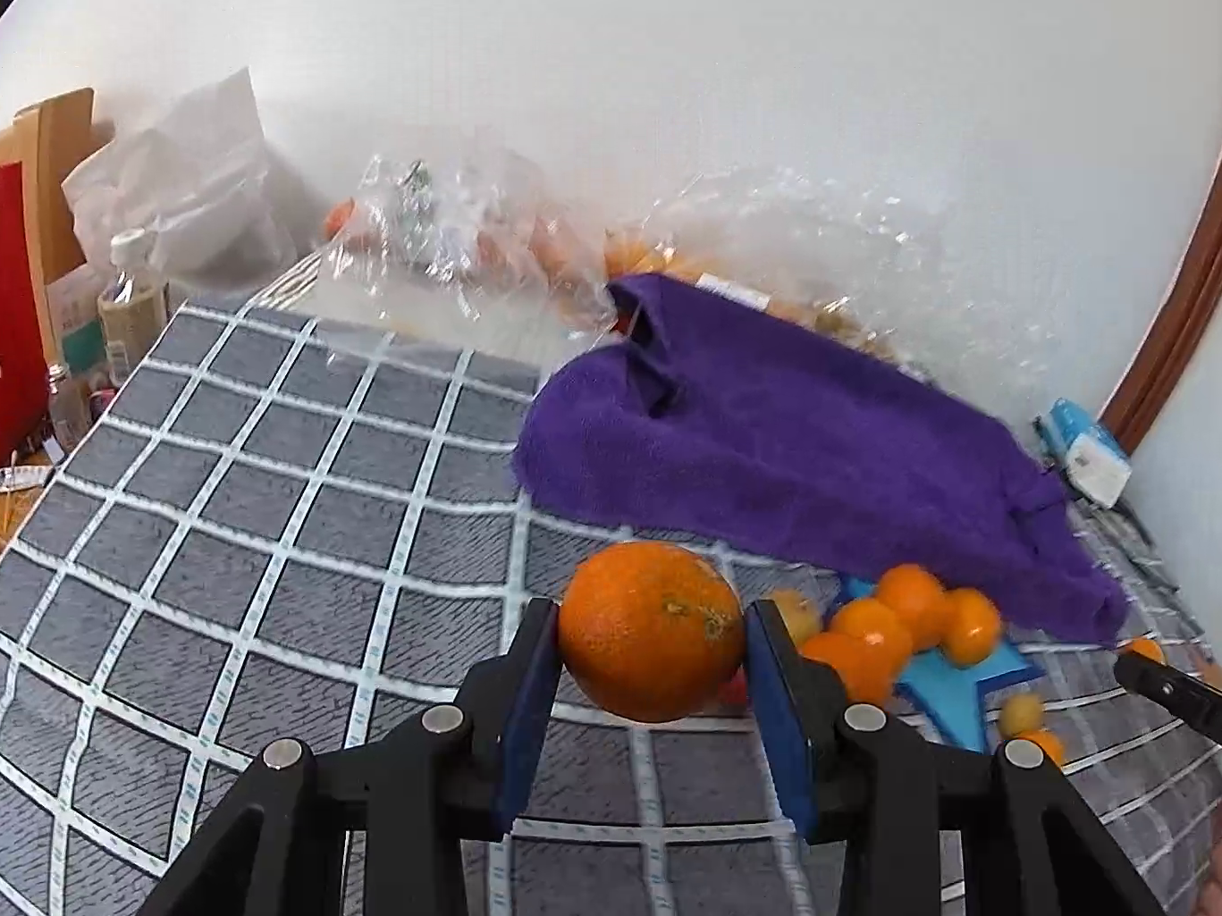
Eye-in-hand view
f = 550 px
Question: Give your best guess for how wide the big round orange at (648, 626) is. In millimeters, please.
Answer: approx. 38 mm

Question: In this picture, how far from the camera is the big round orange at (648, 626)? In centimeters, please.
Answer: approx. 10.1 cm

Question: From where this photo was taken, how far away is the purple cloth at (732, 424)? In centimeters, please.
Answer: approx. 30.4 cm

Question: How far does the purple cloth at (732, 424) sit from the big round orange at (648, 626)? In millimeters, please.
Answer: approx. 215 mm

